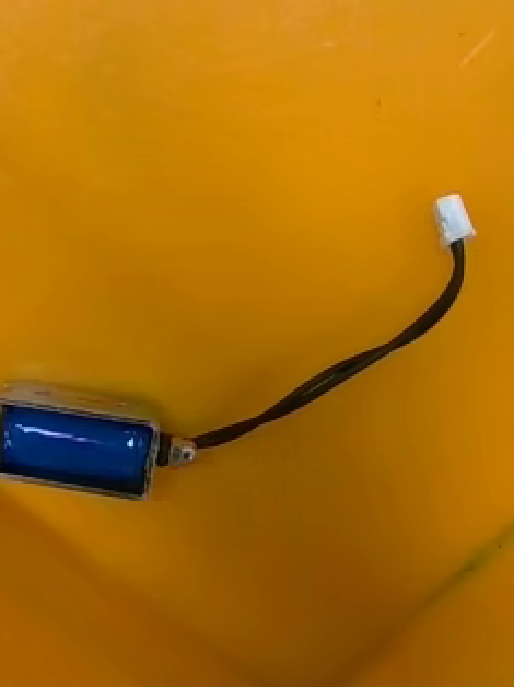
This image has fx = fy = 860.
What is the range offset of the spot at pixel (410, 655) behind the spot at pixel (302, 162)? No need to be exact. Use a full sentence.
The front-to-back separation from the spot at pixel (302, 162) back to the spot at pixel (410, 655) is 26 millimetres.
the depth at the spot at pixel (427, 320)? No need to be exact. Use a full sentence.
Seen from the camera, the spot at pixel (427, 320) lies at a depth of 165 millimetres.
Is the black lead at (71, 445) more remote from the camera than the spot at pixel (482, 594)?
No
